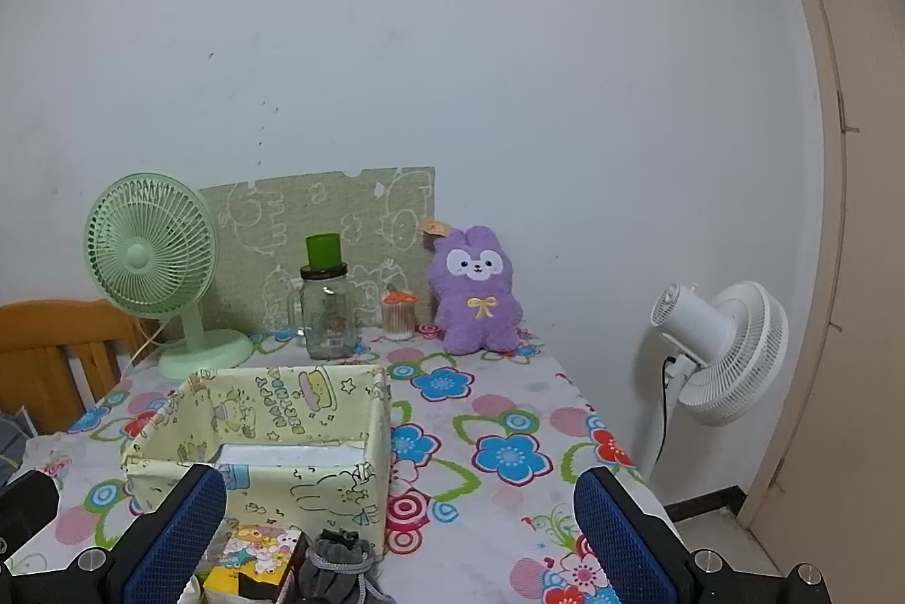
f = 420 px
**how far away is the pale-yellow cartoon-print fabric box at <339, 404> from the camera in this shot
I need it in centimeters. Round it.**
40 centimeters.

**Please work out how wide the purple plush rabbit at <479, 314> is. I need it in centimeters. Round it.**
12 centimeters.

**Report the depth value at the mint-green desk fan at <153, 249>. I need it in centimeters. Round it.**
49 centimeters.

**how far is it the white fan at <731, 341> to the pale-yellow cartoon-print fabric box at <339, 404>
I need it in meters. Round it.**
0.68 meters.

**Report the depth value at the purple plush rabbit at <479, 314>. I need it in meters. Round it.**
0.62 meters.

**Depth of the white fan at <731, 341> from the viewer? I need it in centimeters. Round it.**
58 centimeters.

